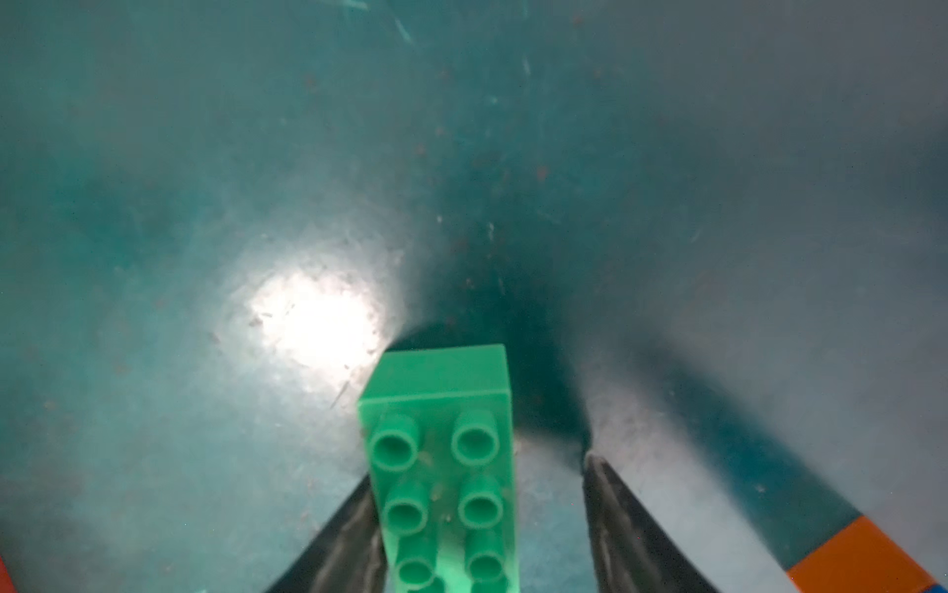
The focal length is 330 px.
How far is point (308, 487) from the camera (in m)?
0.100
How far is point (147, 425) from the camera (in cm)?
9.2
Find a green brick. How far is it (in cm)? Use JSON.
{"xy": [436, 398], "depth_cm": 6.9}
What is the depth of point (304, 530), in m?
0.104
